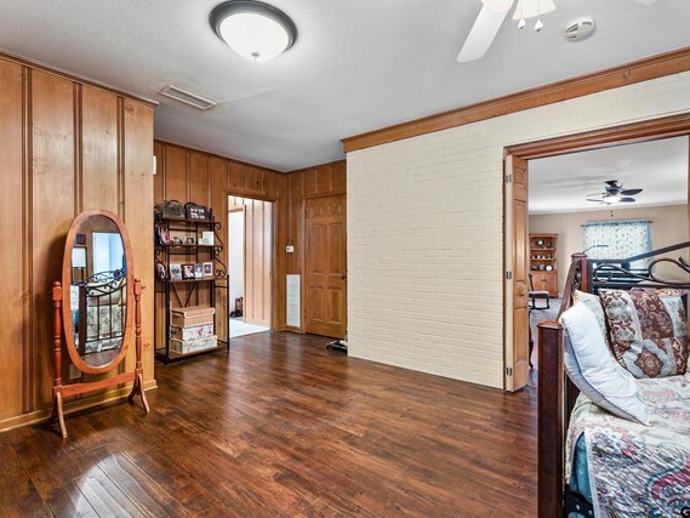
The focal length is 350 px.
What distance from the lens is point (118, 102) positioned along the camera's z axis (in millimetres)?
3100

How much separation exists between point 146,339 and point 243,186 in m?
2.88

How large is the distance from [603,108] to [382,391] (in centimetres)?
302

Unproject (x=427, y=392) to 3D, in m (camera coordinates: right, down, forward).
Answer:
(0.76, 1.23, 3.21)

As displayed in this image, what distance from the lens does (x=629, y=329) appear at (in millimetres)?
1863

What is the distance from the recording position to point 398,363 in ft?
13.0

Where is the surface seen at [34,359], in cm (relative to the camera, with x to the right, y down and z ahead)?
(-234, 76, 269)

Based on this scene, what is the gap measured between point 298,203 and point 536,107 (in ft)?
12.5

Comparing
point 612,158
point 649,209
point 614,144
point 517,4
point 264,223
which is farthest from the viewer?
point 649,209

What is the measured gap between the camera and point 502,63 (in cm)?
260

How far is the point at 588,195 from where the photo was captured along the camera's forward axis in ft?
26.1

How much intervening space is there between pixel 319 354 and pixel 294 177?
306 centimetres

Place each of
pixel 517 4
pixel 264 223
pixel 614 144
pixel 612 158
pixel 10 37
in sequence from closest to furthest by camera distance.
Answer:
pixel 517 4
pixel 10 37
pixel 614 144
pixel 612 158
pixel 264 223

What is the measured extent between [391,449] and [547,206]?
9.64 meters

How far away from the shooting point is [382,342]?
4120mm

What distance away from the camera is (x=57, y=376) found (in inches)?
101

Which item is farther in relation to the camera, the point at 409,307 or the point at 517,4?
the point at 409,307

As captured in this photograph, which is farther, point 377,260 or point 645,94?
point 377,260

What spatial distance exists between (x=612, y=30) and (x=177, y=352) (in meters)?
5.06

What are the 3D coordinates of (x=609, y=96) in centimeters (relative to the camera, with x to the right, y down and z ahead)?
(210, -129, 272)

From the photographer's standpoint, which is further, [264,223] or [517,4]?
[264,223]

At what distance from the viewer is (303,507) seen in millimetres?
1728

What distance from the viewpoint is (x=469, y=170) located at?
3423mm
